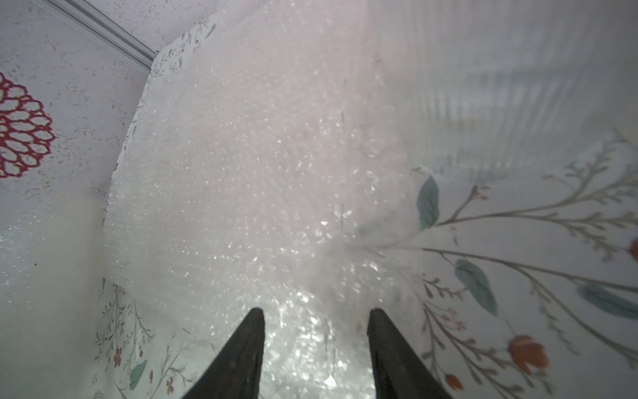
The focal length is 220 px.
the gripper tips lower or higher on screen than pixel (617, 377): higher
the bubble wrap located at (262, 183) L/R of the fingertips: left
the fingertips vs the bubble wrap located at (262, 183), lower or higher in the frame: lower
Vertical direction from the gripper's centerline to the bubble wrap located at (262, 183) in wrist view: up
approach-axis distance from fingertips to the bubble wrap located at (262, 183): 11.4 cm
